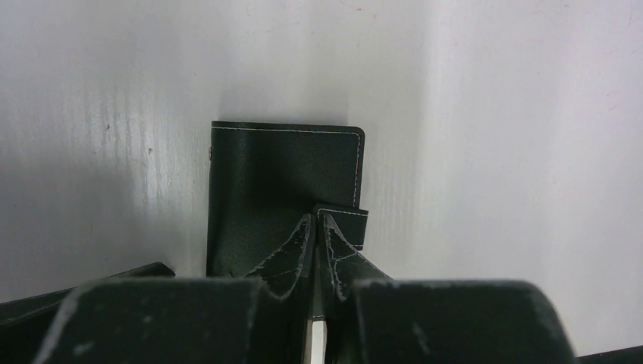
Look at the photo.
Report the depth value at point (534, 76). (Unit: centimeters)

roughly 20.5 centimeters

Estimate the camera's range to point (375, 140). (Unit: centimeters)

roughly 18.7 centimeters

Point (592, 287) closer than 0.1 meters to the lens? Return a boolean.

false

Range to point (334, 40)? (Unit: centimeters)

roughly 17.2 centimeters

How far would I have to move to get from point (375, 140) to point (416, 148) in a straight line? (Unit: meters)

roughly 0.027 meters

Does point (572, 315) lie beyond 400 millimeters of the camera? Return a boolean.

false

